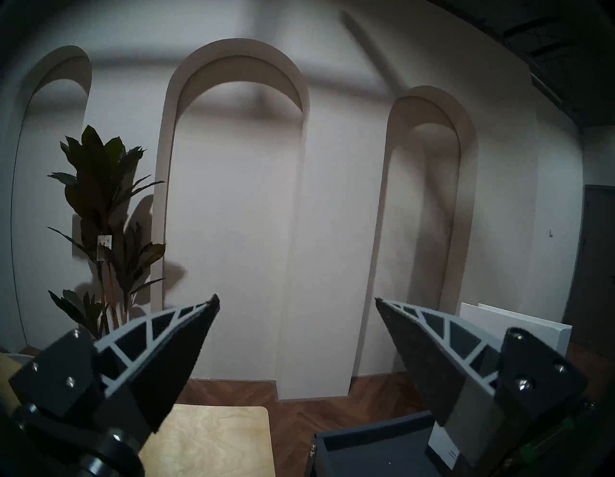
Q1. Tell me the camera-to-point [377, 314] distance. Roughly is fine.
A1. It's roughly 1.7 metres from the lens.

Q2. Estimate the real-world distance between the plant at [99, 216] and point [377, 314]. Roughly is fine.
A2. I get 1.9 metres.

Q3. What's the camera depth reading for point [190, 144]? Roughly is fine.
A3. Roughly 1.4 metres from the viewpoint.

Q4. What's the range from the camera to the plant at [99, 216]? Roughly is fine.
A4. 1.0 metres or so.

